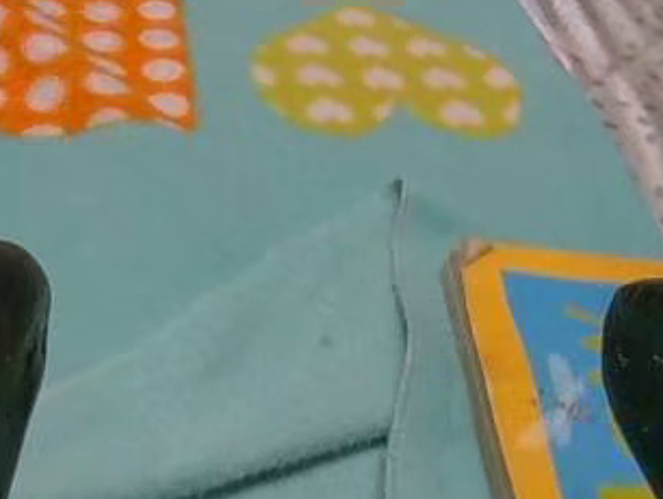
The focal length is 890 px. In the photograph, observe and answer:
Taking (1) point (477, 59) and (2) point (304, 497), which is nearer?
(2) point (304, 497)

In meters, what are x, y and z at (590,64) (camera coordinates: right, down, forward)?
(0.136, -0.098, 0.478)

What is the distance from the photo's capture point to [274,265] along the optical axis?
1.040 feet

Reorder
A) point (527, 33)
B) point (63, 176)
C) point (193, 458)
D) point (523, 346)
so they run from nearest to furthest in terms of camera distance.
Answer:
point (193, 458) < point (523, 346) < point (63, 176) < point (527, 33)

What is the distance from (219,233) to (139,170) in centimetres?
4.8

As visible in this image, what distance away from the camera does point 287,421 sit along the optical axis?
0.880 feet

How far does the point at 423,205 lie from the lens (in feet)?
1.176

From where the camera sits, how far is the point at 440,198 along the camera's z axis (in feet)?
1.213

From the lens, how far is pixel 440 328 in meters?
0.304

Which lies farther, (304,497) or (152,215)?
(152,215)

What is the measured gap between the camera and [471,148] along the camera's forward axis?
15.75 inches

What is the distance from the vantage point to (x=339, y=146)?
38.6 cm

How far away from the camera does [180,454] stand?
25.4 centimetres

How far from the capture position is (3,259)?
9.3 centimetres

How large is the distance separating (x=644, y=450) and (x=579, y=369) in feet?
0.682

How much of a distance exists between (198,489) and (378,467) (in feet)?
0.177

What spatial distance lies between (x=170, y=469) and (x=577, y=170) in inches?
9.31

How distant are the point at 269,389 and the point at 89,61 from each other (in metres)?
0.206

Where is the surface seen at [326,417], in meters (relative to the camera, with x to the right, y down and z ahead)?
(-0.002, 0.052, 0.271)

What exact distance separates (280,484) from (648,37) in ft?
1.202

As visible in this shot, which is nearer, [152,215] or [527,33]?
[152,215]

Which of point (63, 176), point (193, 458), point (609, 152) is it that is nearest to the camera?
point (193, 458)

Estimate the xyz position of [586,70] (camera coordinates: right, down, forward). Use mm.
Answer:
(132, -93, 472)
